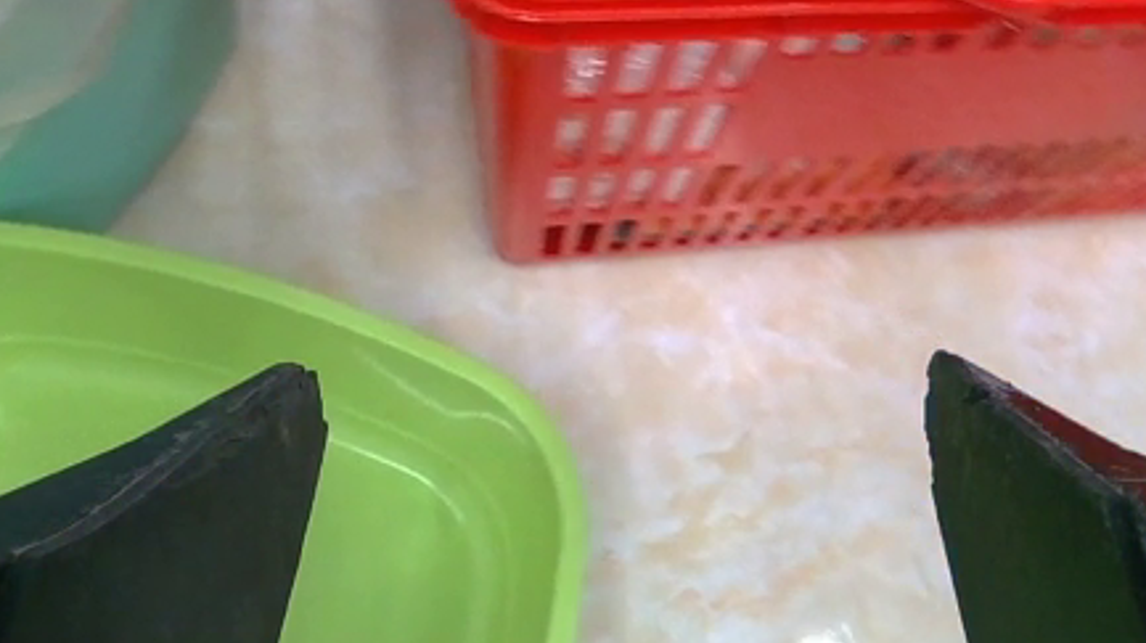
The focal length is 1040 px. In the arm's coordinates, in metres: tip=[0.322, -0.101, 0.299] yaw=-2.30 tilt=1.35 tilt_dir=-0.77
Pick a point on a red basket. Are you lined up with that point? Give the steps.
Red basket: at (670, 93)
Going straight down, the gripper lands at: (489, 625)
Error right in the image ≈ 0.035 m
Error up in the image ≈ 0.130 m
Image right, in the arm's axes = (cos(yaw), sin(yaw)) = (cos(-2.30), sin(-2.30)) = (-0.666, -0.746)
Image up, in the arm's axes = (-sin(yaw), cos(yaw)) = (0.746, -0.666)
Move = error right × image right + error up × image up = 0.035 × (-0.666, -0.746) + 0.130 × (0.746, -0.666) = (0.074, -0.113) m
Target = tip + move = (0.322, -0.101) + (0.074, -0.113) = (0.396, -0.214) m
Length of the move = √(0.074² + (-0.113)²) = 0.135 m
Lined up (within 0.02 m)? 0.135 ≥ 0.02, so no
